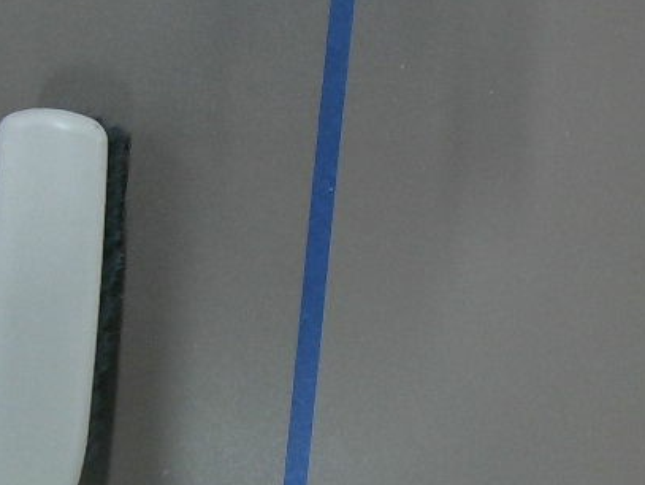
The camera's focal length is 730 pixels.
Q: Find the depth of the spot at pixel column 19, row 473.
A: Its depth is about 25.5 centimeters.
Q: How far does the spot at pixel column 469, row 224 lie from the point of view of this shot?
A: The spot at pixel column 469, row 224 sits about 31.7 centimeters away.
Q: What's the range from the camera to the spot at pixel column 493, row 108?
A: Estimated at 31.5 centimeters.
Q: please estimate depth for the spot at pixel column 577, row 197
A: The spot at pixel column 577, row 197 sits about 32.0 centimeters away.
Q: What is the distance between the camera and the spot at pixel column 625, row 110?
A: I'd estimate 31.9 centimeters.
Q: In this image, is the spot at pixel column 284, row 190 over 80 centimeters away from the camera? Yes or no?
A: no
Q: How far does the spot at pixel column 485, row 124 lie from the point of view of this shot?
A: It's 31.5 centimeters away.
